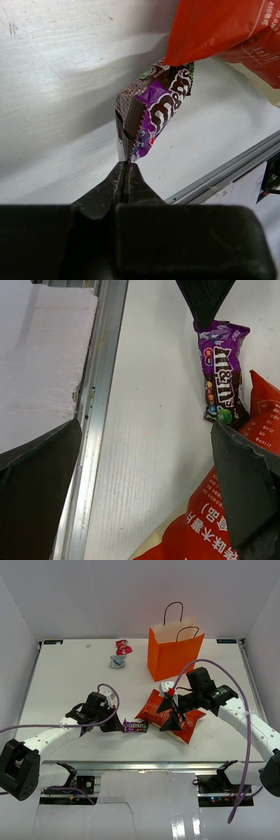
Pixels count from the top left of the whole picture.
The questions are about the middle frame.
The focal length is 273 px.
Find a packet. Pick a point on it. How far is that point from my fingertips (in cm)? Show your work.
Where the fingertips would meet: pixel (145, 428), depth ≈ 14.9 cm
Packet: pixel (220, 373), depth ≈ 30.4 cm
Ahead = object depth - fingertip depth = 30.4 - 14.9 = 15.5 cm
Right of the fingertips ≈ 7.8 cm
Down from the fingertips ≈ -4.4 cm
Distance = √(ahead² + right² + down²) = √(15.5² + 7.8² + (-4.4)²) = 17.9 cm
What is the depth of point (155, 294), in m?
0.39
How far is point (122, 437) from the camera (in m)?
0.34
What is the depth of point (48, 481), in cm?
10.5
